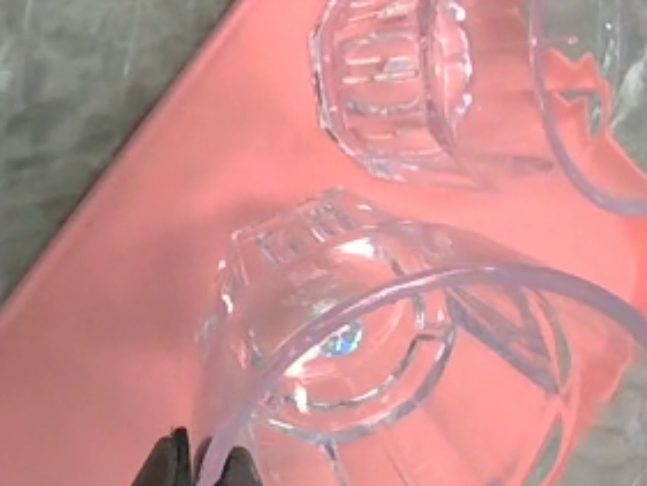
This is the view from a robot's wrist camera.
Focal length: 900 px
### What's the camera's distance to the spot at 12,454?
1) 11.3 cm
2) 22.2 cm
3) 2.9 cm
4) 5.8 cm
2

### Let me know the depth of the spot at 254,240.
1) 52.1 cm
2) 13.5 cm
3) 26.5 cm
3

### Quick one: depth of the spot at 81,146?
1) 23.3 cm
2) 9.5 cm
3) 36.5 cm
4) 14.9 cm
1

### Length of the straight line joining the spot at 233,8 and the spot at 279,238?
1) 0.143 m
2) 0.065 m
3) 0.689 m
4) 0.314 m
2

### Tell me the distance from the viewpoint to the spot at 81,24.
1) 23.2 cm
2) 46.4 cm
1

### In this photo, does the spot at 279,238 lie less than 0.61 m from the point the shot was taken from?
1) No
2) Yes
2

